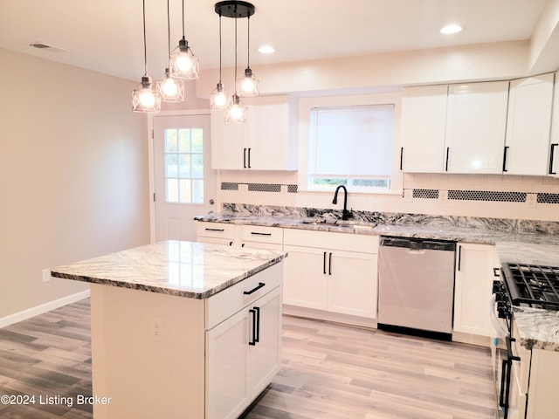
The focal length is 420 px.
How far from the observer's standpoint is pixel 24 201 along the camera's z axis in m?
3.97

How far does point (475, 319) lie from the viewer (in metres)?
3.47

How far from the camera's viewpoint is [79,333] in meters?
3.71

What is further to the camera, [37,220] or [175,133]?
[175,133]

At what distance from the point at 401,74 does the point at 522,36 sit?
95 cm

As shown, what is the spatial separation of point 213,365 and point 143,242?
3.71 m

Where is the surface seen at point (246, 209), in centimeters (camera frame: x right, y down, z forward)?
(-39, -1, 491)

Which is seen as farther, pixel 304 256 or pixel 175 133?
pixel 175 133

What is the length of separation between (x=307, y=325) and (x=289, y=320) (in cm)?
20

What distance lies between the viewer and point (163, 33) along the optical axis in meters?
3.31

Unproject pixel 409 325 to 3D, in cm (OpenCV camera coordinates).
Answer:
(114, 102, 368)

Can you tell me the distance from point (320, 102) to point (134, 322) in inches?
124

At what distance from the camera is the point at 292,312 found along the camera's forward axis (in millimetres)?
4262

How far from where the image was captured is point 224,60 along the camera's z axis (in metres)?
4.21

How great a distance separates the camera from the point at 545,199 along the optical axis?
3.69m

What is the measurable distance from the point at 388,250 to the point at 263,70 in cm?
221

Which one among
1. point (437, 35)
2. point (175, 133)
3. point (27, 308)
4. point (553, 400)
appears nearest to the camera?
point (553, 400)

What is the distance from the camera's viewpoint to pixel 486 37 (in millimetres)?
3314

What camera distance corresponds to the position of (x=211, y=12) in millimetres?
2852

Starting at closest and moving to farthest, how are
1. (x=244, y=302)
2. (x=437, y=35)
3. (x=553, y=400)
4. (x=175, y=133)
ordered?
(x=553, y=400) → (x=244, y=302) → (x=437, y=35) → (x=175, y=133)

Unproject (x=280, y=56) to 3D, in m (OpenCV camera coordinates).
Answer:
(0.01, -1.45, 3.96)

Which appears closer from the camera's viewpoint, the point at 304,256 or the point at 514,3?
the point at 514,3

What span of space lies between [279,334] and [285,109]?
2424 millimetres
